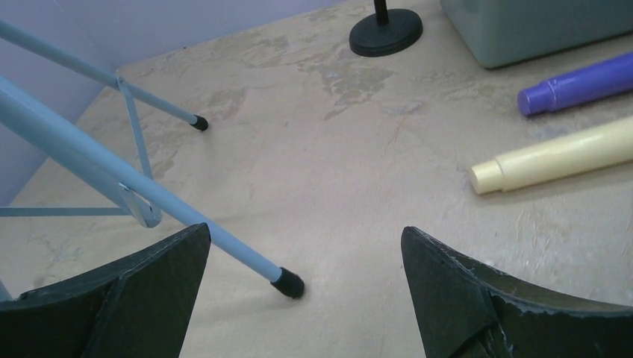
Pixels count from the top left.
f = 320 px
<question>Between the purple microphone at <585, 85> and the image centre, which has the larger pixel x-coordinate, the object or the centre?</question>
<answer>the object</answer>
<question>If I draw an arrow from the purple microphone at <585, 85> to the gripper, does it point right or left?</question>
<answer>left</answer>
<question>If the wrist camera were remounted upside down, on which side of the gripper would the cream plastic microphone at <590, 149> show up in its photos, right or left?</question>
<answer>left</answer>
<question>Sweeping your gaze down the frame from its upper edge, which would you notice first, the purple microphone at <585, 85> or the cream plastic microphone at <590, 149>?</question>
<answer>the purple microphone</answer>
